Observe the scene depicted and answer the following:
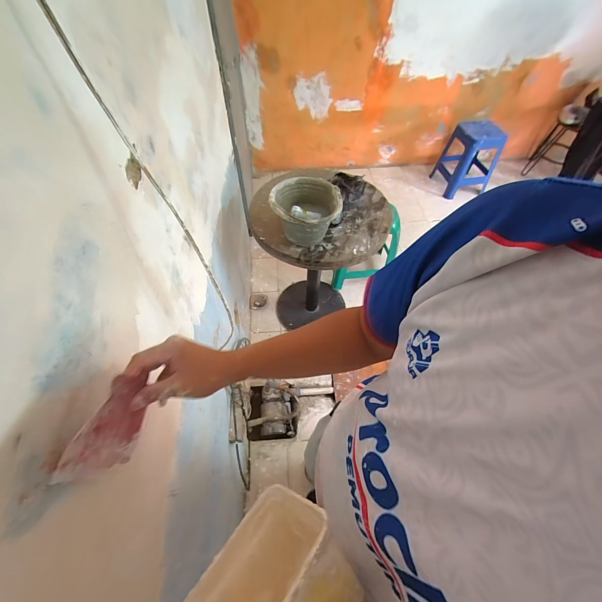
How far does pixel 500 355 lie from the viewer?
19.0cm

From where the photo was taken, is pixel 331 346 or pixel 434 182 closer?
pixel 331 346

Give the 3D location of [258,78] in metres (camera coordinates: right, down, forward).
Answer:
(-0.335, -1.751, 2.311)

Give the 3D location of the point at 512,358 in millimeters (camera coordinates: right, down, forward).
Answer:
(133, 36, 184)

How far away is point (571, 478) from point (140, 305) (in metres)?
0.536

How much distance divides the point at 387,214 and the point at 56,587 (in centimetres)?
126.5

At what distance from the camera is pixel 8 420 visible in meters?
0.253

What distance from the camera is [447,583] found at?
0.689ft

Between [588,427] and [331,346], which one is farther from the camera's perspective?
[331,346]

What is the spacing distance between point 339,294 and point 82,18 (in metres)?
1.660

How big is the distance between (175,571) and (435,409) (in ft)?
2.045

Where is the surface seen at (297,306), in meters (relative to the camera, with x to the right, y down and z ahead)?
(-0.021, 0.036, 1.873)

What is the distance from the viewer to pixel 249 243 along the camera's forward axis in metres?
2.094

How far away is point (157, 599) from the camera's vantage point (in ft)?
1.540

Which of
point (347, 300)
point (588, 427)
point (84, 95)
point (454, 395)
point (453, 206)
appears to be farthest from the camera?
point (453, 206)

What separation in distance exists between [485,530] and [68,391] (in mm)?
395

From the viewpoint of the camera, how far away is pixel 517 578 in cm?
16.9

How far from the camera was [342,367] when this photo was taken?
0.461 meters

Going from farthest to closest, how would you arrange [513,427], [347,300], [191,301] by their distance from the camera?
[347,300], [191,301], [513,427]

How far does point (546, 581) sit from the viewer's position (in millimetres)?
157

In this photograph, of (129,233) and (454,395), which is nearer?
(454,395)

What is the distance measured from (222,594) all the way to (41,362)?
1.034 ft

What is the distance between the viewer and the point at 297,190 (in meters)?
1.115
